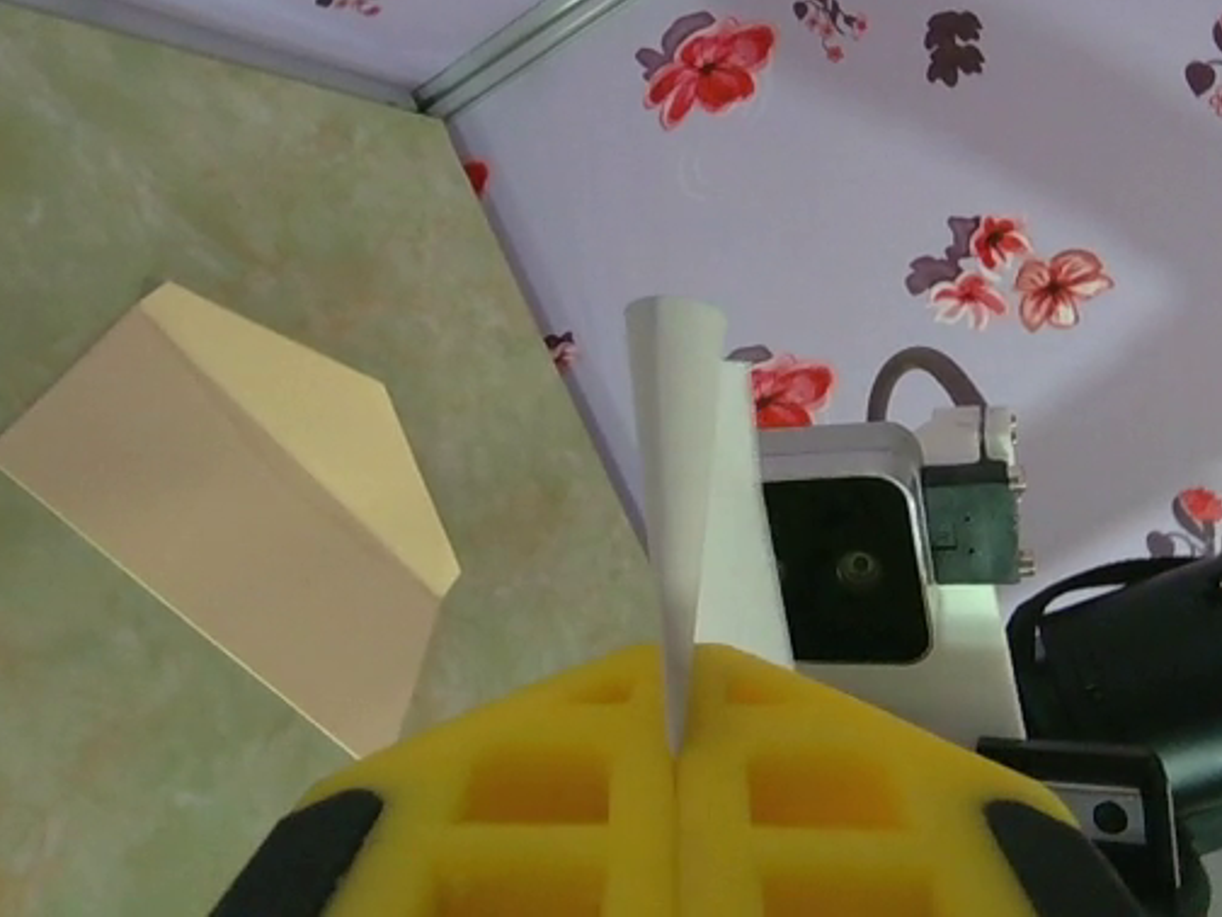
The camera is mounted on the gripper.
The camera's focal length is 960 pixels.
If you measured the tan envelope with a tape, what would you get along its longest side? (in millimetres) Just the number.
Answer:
220
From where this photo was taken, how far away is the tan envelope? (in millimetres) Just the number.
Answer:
432
